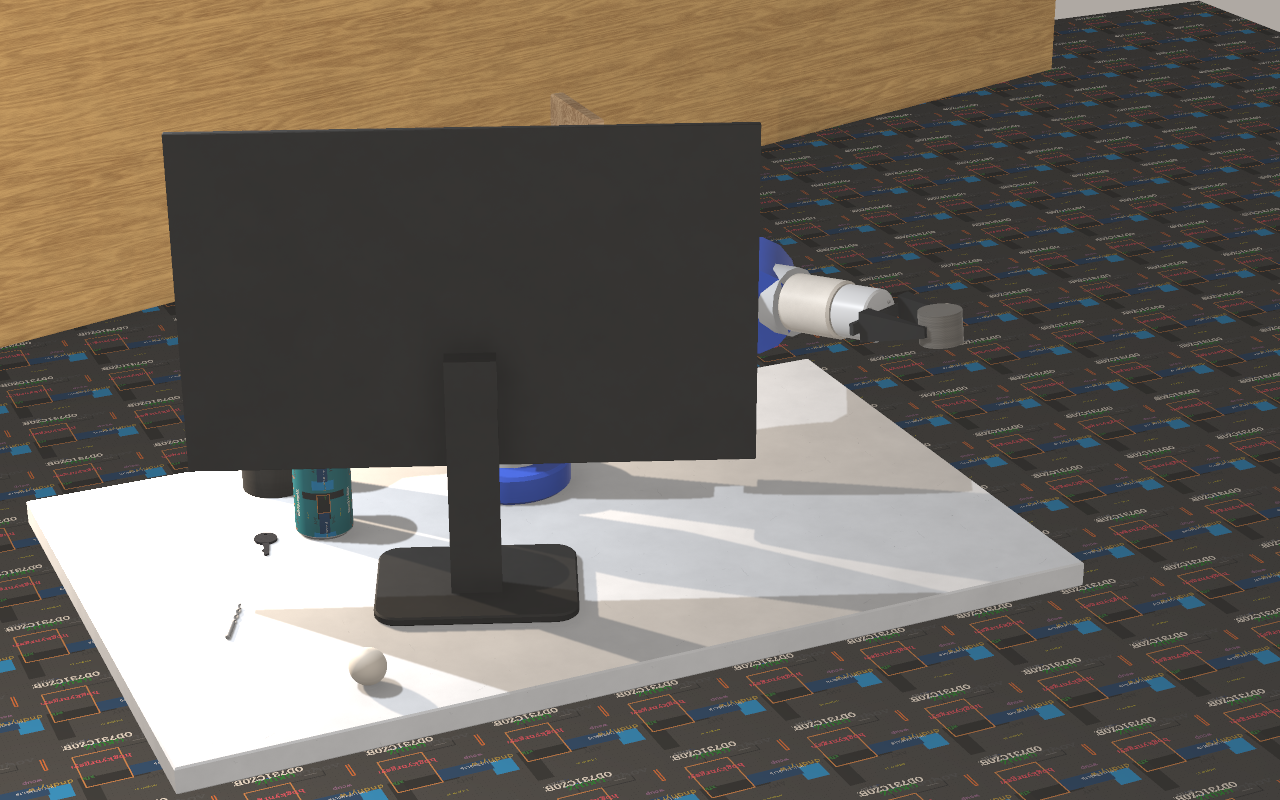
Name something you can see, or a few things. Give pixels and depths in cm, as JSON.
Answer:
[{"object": "monitor", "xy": [467, 319], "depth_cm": 269.4}, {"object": "key", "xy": [265, 541], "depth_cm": 292.2}]

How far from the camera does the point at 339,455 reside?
2.75 metres

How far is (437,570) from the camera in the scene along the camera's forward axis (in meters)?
2.84

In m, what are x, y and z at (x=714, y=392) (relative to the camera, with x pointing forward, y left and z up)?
(2.740, -0.079, 0.008)

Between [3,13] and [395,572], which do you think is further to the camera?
[3,13]

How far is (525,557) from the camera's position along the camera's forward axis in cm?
286.9

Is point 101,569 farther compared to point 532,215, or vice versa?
point 101,569

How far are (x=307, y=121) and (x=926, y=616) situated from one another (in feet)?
12.38

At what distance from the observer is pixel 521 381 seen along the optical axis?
2.73 m

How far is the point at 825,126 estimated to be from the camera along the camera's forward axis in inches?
293.26

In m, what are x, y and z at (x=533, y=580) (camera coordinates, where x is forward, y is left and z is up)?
(2.818, 0.116, -0.197)

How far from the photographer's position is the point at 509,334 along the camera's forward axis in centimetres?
270.3

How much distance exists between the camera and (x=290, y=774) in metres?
4.24

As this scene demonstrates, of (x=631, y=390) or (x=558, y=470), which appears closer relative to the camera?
(x=631, y=390)

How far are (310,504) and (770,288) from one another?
23.95 inches

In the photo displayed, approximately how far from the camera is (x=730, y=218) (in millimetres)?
2663

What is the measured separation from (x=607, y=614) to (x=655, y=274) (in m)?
0.37

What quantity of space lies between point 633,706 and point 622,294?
186.4 cm
